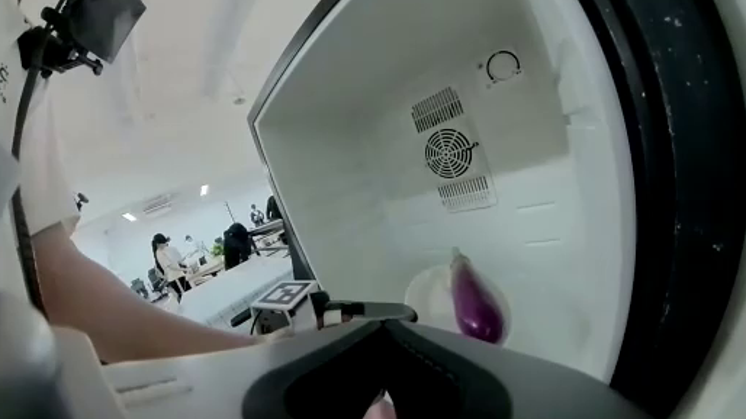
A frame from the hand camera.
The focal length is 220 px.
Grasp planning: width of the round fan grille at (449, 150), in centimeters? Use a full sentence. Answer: The real-world width of the round fan grille at (449, 150) is close to 8.2 cm.
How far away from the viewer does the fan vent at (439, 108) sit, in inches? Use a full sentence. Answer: The fan vent at (439, 108) is at a depth of 13.3 in.
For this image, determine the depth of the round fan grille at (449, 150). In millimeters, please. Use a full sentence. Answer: The z-distance from the camera to the round fan grille at (449, 150) is 357 mm.
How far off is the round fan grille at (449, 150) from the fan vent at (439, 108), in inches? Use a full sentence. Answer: The distance from the fan vent at (439, 108) to the round fan grille at (449, 150) is 2.9 in.
